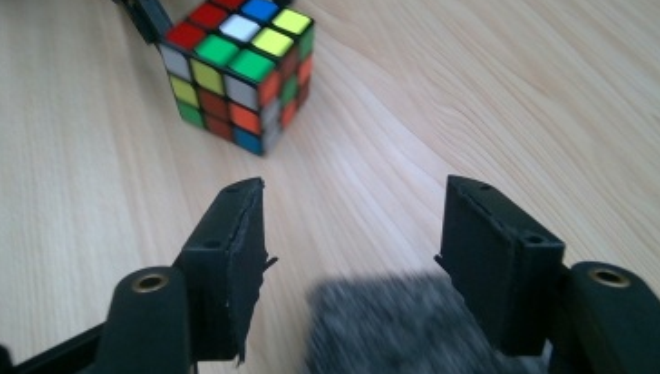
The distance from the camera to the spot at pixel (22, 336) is 16.2 centimetres.
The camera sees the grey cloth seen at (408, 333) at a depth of 14.9 centimetres.
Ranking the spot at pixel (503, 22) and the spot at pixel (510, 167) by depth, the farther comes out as the spot at pixel (503, 22).
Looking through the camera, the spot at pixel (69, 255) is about 18.1 centimetres away.
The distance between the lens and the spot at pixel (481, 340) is 15.0 centimetres.
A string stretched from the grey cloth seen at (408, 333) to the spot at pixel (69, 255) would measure 15.6 centimetres.
